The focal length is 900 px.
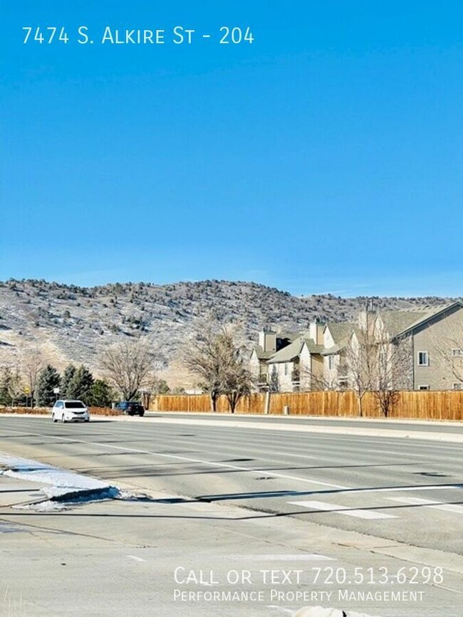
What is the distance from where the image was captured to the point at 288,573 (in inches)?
356

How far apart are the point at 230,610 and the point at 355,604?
43.5 inches

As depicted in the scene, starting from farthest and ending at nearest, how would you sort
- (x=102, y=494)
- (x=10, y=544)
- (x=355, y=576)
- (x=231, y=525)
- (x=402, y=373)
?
(x=402, y=373) → (x=102, y=494) → (x=231, y=525) → (x=10, y=544) → (x=355, y=576)

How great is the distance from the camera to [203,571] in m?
9.02

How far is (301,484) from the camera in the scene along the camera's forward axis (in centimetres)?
1795

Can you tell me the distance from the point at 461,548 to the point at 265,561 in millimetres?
2742

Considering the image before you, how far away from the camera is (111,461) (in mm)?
24375

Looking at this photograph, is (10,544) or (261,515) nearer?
(10,544)

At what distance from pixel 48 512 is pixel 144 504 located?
1830 millimetres

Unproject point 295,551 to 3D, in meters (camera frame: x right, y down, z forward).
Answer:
(0.75, 2.84, 10.55)

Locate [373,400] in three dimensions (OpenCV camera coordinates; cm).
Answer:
(1043, 675, 6631)

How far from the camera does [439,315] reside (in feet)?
251

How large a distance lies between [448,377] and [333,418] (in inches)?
630

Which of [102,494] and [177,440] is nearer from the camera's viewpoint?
[102,494]

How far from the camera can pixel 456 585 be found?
8.78m

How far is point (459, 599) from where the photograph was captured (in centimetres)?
811

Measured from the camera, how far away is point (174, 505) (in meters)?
15.0

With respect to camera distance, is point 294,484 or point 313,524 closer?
point 313,524

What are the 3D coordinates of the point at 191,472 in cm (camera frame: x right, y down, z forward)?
(-93, 379, 2091)

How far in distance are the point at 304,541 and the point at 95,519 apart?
3383 mm

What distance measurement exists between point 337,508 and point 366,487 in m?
3.07

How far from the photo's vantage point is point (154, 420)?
59.7 meters

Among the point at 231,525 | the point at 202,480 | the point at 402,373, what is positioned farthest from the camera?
the point at 402,373
